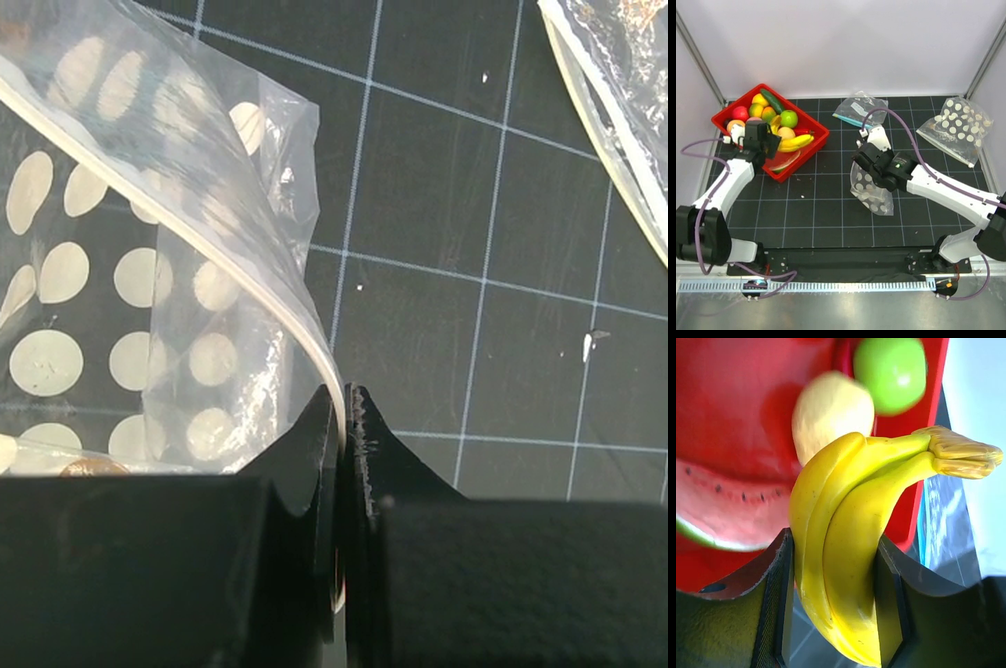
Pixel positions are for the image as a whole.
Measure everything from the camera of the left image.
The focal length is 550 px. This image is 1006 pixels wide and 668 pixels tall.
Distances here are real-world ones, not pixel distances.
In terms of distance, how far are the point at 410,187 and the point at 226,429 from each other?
7.49 inches

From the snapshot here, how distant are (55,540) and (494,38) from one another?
41.8 cm

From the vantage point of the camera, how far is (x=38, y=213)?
27.5 centimetres

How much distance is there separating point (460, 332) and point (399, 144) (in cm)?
13.0

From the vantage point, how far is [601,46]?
0.36 metres

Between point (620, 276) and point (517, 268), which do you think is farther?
point (620, 276)

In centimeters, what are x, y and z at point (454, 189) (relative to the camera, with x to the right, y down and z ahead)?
(8.1, -9.7, 36.2)

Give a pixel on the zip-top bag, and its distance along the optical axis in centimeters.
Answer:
(84, 320), 28.4 centimeters

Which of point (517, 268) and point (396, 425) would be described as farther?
point (517, 268)

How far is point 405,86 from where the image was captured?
347mm

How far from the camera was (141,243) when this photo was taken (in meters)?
0.29

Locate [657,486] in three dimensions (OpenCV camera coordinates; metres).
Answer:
(0.270, 0.127, 0.442)

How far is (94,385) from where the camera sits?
283mm

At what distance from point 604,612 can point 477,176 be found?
369mm

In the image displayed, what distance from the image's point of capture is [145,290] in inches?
11.50

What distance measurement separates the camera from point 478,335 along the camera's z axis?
1.227ft

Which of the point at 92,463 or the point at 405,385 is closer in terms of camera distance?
the point at 92,463

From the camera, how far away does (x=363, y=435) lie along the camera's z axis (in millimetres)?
105
